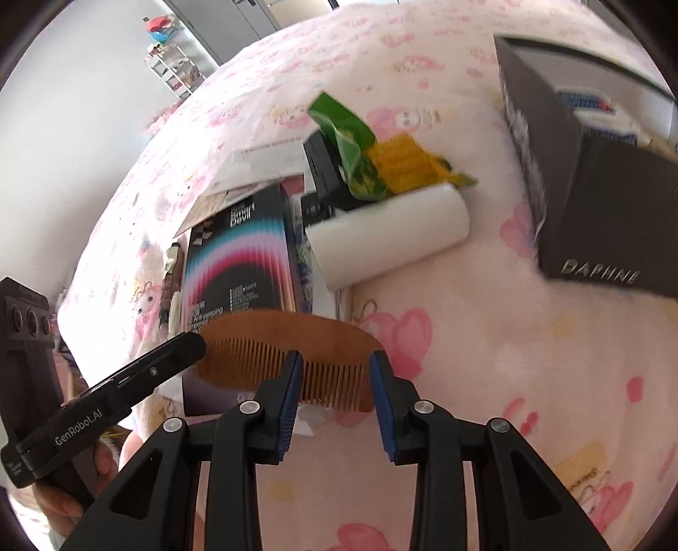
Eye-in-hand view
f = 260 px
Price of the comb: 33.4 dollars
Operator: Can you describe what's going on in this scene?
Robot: A black gripper is reaching over a surface covered in a pale pink cloth with a cartoon pattern. In front of it are a brown comb, a white cylinder, a dark book-like item with colourful arcs and a crumpled green and yellow item. A dark box stands off to the right.
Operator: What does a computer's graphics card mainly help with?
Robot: Producing images on the screen
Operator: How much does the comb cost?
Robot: 33.4 dollars
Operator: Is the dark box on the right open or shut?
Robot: The dark box is open at the top.
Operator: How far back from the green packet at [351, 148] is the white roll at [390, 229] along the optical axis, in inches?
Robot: about 1.1 in
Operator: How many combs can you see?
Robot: There is one comb.
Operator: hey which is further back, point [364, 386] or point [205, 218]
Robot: point [205, 218]
